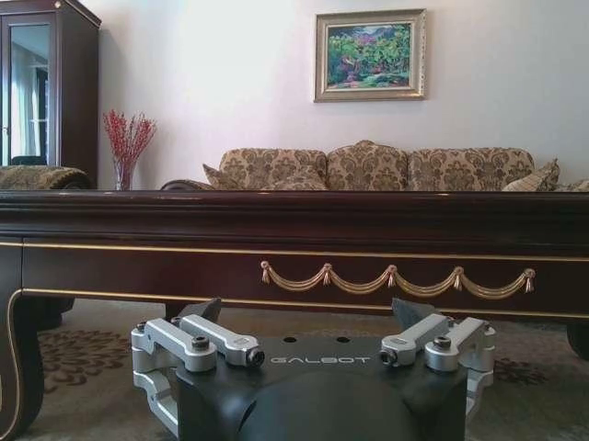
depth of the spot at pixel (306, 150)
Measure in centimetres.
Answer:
around 241.2 centimetres
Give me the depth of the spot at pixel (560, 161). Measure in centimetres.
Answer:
around 237.1 centimetres
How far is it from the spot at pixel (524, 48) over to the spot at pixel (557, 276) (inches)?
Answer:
around 100.4 inches
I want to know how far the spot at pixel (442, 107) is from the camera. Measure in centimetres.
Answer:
around 250.7 centimetres
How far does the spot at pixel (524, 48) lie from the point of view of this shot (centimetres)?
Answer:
around 242.3 centimetres
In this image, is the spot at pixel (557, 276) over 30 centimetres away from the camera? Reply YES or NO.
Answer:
YES
